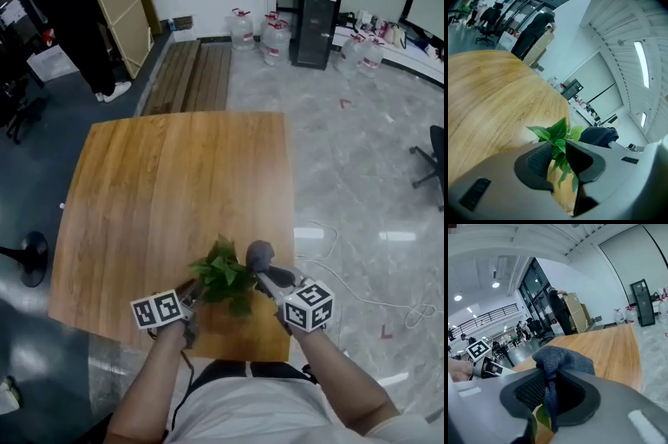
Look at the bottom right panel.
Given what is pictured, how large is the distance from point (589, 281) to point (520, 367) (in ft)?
9.731

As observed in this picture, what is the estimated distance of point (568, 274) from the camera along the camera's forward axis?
2.465 meters

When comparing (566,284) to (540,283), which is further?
(540,283)

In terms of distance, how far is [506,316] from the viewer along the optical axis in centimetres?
562.2

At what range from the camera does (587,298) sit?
2523 millimetres

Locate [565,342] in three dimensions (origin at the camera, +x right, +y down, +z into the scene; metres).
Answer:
(0.089, 0.094, 0.859)

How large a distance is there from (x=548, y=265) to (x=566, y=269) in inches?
42.18

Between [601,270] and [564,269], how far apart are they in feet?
4.631

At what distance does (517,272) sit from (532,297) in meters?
2.136

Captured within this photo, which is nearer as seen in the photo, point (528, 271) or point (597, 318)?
point (597, 318)

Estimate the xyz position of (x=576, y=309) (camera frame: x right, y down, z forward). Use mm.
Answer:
(562, -736, 2211)

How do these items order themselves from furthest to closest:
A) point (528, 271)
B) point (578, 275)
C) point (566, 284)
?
point (528, 271) > point (566, 284) > point (578, 275)

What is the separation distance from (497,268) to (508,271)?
0.992m

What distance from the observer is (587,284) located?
2.258m

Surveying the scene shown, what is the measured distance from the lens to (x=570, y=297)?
2.096 m

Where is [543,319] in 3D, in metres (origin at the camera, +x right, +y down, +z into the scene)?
(-1.028, -1.066, 5.318)

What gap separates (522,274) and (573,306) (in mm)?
4870

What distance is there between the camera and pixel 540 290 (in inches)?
163.08

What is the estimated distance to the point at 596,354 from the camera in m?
0.430

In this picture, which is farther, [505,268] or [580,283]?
[505,268]

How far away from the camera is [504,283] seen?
466.6 cm

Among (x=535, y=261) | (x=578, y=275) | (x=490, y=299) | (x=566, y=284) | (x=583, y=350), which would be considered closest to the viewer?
(x=583, y=350)

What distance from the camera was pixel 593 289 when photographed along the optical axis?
2.232 meters
